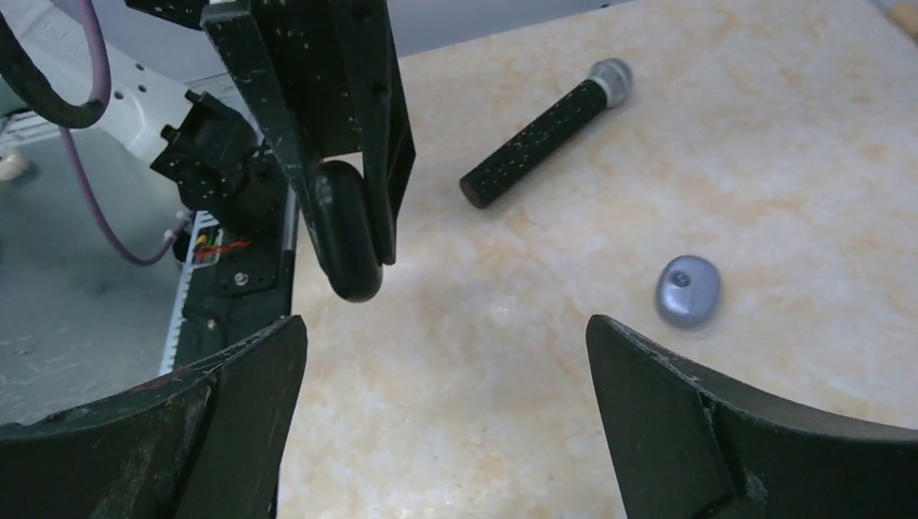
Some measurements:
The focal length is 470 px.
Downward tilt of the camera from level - 57°
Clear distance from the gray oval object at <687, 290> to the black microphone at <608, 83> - 166 millimeters
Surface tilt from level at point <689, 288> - 6°
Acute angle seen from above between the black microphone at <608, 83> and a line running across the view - 38°
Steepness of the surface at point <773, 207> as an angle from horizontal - 0°
